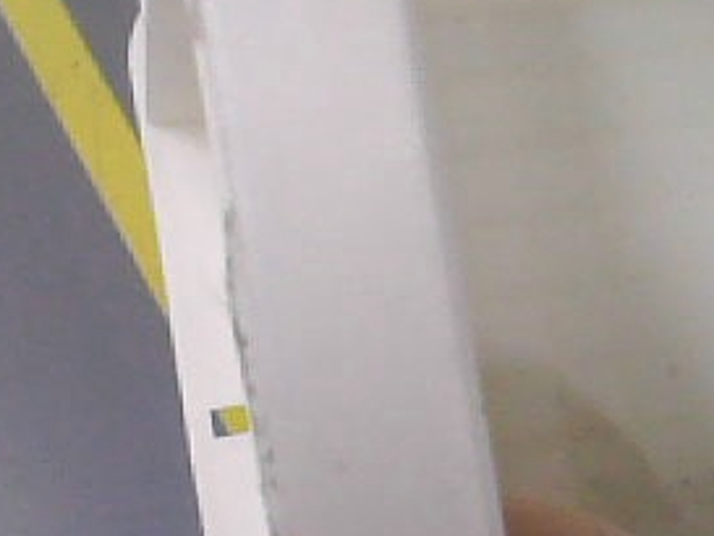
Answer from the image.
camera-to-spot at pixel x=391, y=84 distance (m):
0.102
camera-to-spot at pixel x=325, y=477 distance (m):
0.096
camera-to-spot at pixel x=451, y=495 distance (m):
0.096
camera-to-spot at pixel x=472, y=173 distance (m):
0.385
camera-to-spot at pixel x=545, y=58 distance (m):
0.372
